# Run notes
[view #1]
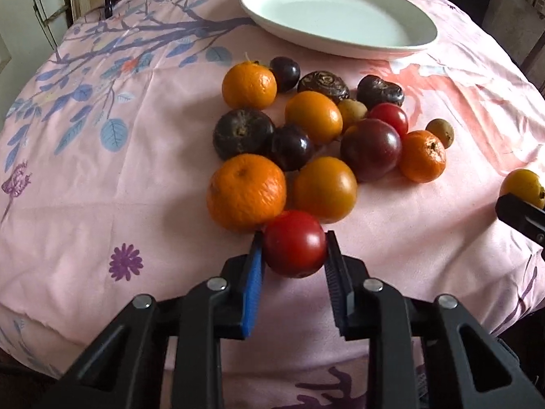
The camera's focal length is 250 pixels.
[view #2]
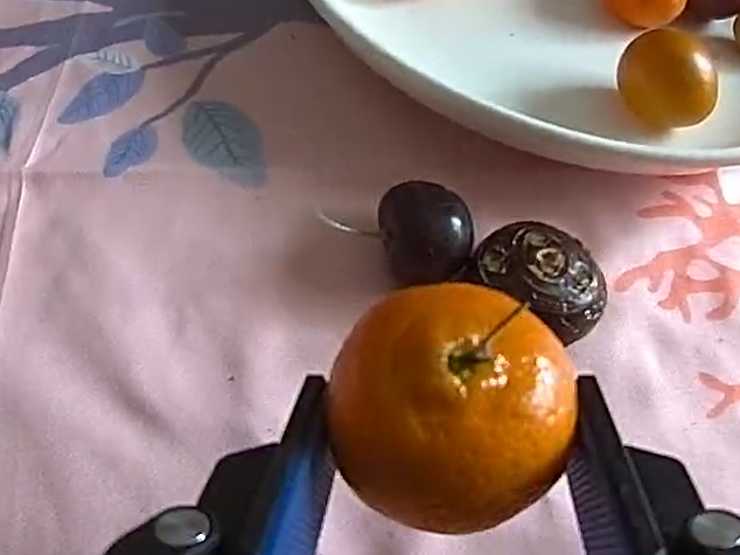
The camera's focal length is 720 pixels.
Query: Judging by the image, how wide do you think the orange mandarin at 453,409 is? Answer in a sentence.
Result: My estimate is 38 millimetres.
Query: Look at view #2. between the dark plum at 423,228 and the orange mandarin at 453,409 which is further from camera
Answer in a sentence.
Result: That would be the dark plum.
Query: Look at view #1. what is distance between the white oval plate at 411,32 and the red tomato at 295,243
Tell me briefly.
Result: Around 316 millimetres, point to point.
